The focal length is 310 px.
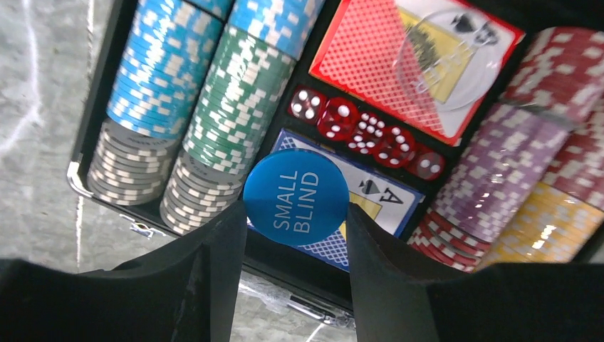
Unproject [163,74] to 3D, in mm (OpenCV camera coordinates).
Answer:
(-71, -46, 150)

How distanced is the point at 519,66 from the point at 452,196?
2.99 inches

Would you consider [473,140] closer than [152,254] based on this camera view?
No

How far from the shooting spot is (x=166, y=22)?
0.143 meters

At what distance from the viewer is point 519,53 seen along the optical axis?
0.528ft

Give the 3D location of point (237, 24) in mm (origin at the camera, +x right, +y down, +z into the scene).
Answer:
(-33, -68, 144)

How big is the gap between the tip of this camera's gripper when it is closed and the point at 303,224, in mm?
10

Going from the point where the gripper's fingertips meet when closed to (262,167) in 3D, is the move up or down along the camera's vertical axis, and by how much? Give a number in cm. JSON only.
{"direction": "up", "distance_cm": 1.9}

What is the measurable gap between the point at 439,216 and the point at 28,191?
277 millimetres

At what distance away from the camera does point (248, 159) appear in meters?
0.168

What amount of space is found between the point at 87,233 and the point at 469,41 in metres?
0.277

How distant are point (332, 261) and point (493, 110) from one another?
0.125m

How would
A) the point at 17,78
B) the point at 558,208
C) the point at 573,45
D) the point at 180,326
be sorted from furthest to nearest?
the point at 17,78
the point at 558,208
the point at 573,45
the point at 180,326

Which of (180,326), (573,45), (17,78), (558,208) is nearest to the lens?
(180,326)

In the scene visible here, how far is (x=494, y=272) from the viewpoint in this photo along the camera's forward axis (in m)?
0.032

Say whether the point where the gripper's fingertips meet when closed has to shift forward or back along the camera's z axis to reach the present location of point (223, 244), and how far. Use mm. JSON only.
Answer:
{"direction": "back", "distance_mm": 50}

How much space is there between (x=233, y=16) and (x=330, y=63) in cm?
5.3

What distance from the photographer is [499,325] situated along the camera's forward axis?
3.2 centimetres

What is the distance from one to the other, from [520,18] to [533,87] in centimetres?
3.6

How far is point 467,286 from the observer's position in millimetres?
38

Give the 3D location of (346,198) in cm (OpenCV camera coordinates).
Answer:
(1.9, 1.4, 14.9)

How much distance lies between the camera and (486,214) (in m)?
0.161

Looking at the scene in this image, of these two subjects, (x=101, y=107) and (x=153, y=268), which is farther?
(x=101, y=107)

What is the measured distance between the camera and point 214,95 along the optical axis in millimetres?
152

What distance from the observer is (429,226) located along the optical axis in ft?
0.584

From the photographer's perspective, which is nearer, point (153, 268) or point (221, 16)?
point (153, 268)

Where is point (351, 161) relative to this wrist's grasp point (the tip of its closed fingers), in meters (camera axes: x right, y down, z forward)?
(0.031, -0.023, 0.027)
